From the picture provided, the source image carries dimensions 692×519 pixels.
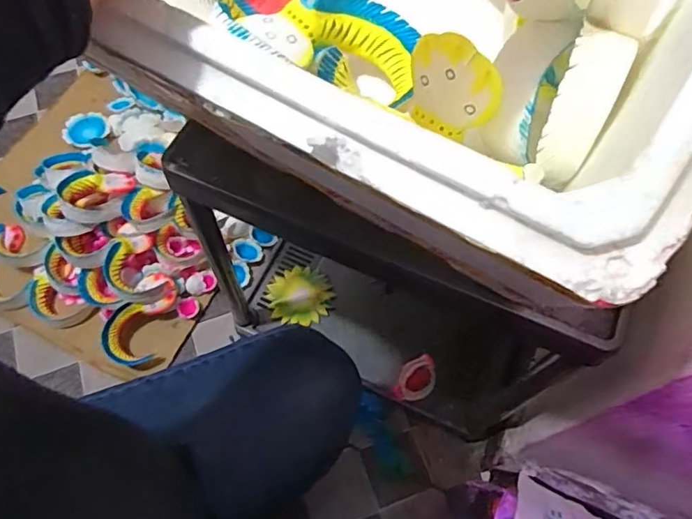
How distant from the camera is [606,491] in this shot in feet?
2.473

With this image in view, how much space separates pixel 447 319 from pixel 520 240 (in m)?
0.746

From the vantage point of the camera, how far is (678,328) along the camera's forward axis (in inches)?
16.77

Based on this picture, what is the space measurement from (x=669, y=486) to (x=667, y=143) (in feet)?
1.953

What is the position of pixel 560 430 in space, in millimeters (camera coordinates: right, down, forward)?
(254, 203, 643)

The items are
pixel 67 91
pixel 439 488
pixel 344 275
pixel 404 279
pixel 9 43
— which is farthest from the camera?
pixel 67 91

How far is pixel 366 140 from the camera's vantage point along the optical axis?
229 mm

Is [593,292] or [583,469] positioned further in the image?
[583,469]

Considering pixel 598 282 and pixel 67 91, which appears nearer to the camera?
pixel 598 282

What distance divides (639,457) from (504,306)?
0.267 metres

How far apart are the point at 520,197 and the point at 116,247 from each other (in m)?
0.902

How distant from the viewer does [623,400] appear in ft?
1.593

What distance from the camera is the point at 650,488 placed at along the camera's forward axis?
0.675m

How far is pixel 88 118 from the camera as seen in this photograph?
3.999 ft

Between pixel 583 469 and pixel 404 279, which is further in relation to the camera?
pixel 583 469

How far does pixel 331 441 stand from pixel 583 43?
0.433 meters

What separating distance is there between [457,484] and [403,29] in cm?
71.9

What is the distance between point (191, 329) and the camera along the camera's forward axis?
40.25 inches

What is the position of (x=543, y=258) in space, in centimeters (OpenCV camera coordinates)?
(7.9, 0.0, 21.8)

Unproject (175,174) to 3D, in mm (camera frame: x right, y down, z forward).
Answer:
(-177, -89, 549)

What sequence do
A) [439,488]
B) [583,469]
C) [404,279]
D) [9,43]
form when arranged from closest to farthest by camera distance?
[9,43] < [404,279] < [583,469] < [439,488]

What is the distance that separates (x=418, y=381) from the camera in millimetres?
908

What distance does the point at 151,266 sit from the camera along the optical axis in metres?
1.042
